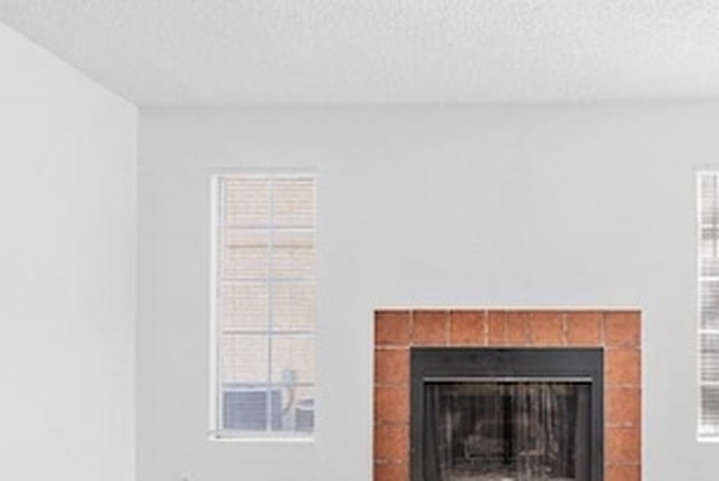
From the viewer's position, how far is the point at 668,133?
436 centimetres

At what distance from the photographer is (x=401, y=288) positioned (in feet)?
14.9

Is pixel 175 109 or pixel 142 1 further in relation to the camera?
pixel 175 109

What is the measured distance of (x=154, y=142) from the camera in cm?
491

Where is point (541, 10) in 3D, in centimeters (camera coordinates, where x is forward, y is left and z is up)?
(326, -74, 92)

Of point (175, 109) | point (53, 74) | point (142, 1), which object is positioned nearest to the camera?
point (142, 1)

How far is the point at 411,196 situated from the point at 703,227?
1.68 metres

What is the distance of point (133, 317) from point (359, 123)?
5.57 feet

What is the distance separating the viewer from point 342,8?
132 inches

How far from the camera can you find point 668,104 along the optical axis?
438 cm

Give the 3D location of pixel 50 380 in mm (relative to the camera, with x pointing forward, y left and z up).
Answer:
(3932, 1430, -677)

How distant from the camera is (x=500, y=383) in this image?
438 cm

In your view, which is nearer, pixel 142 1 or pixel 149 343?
pixel 142 1

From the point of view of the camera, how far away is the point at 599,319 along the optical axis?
4311 mm

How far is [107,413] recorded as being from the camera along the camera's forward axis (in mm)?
4409

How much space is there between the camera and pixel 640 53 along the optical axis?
3.65 meters

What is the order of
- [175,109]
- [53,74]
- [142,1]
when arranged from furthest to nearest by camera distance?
[175,109] → [53,74] → [142,1]

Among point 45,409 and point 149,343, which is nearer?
point 45,409

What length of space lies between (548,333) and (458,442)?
805mm

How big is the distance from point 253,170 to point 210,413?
56.2 inches

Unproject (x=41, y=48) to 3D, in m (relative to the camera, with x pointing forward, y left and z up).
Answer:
(4.05, 1.43, 0.85)

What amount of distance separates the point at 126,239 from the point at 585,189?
2.60 meters

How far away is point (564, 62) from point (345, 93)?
123 centimetres
